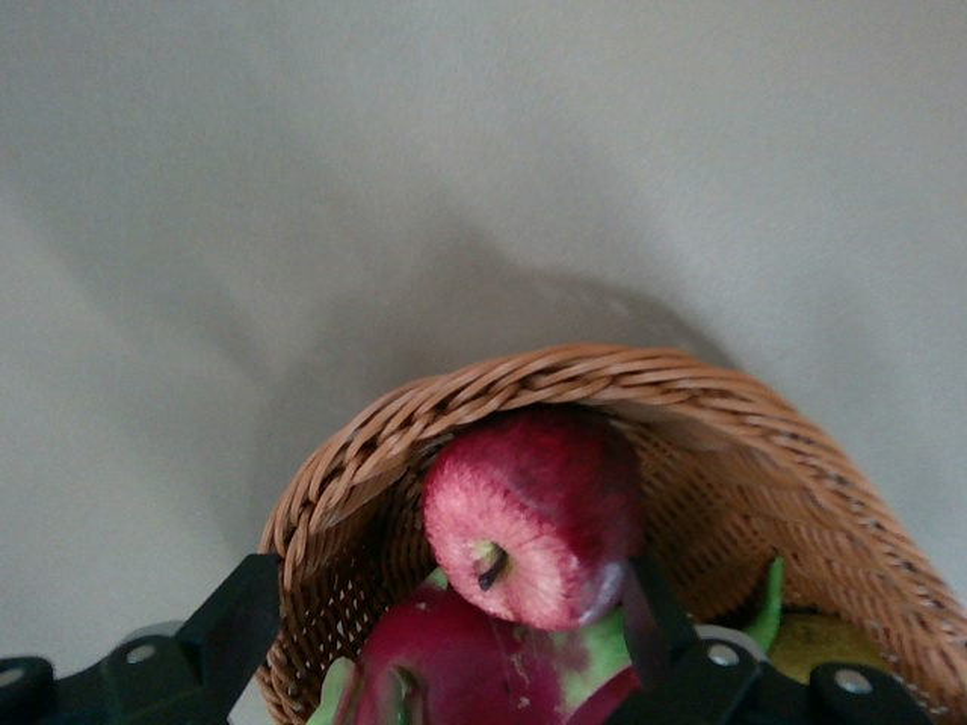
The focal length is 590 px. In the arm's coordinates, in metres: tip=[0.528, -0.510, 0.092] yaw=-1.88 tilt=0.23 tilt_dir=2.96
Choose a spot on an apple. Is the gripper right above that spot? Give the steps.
Apple: pixel (532, 512)
Spot straight below the gripper: (453, 538)
Gap right in the picture ≈ 0.025 m
Gap up in the picture ≈ 0.015 m
Picture right, in the arm's axes = (cos(yaw), sin(yaw)) = (cos(-1.88), sin(-1.88)) = (-0.304, -0.953)
Picture up, in the arm's axes = (-sin(yaw), cos(yaw)) = (0.953, -0.304)
Move = gap right × picture right + gap up × picture up = 0.025 × (-0.304, -0.953) + 0.015 × (0.953, -0.304) = (0.007, -0.028) m
Goal = tip + move = (0.528, -0.510) + (0.007, -0.028) = (0.535, -0.538) m
Distance to move = √(0.007² + (-0.028)²) = 0.029 m
Lined up (within 0.02 m)? 0.029 ≥ 0.02, so no
